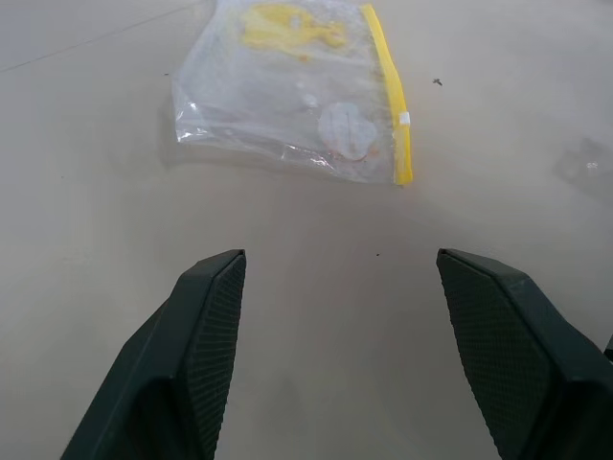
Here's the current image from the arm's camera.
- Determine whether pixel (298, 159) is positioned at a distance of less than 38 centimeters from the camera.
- yes
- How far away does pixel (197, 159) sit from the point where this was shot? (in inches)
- 7.8 inches or so.
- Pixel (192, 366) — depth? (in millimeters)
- Close to 61 millimeters.
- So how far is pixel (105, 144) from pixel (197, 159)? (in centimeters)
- They're about 5.1 centimeters apart.
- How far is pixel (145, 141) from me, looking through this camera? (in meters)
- Approximately 0.201 meters.
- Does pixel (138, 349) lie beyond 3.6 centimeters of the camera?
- yes
